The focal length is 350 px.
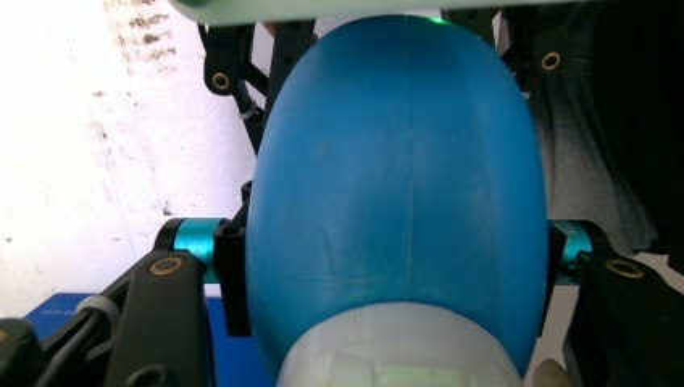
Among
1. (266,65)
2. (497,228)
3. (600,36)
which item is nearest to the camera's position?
(497,228)

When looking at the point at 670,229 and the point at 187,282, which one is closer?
the point at 187,282

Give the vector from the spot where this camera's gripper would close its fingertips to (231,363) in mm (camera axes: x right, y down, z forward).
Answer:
(-91, 117, 141)

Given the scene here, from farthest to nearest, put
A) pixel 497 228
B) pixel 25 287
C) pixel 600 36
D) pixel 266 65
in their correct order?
pixel 25 287, pixel 600 36, pixel 266 65, pixel 497 228

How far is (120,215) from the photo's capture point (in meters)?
0.297

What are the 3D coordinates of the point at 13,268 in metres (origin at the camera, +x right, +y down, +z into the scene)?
(-0.305, 0.069, 0.323)

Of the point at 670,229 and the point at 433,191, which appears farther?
the point at 670,229

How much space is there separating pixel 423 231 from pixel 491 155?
2.0 centimetres

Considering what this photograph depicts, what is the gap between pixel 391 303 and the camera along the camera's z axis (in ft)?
0.213

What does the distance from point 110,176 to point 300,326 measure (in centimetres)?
28.4

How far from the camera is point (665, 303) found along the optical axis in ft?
0.211

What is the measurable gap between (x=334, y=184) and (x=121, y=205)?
0.955 ft

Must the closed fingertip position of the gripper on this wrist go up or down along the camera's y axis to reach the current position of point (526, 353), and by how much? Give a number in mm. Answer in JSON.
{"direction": "down", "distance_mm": 26}

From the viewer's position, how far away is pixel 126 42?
0.245 metres

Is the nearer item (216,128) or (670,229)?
(216,128)

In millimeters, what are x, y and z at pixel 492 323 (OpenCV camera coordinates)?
(29, 25, 67)

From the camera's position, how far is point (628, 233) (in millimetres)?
350

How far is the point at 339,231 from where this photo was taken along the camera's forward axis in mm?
67

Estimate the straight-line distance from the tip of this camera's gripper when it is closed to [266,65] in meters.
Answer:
0.177

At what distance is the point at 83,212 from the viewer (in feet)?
0.976

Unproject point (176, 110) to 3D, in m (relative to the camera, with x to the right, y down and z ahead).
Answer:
(-0.124, -0.062, 0.261)

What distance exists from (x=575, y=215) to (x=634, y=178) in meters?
0.061

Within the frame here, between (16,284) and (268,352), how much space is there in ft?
1.284

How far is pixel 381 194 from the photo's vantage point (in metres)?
0.067

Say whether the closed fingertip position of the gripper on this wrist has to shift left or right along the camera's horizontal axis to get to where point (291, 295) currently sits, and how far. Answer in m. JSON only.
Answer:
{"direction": "left", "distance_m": 0.020}

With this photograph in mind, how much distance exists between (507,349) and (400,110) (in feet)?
0.168

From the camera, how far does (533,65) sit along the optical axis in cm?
10.8
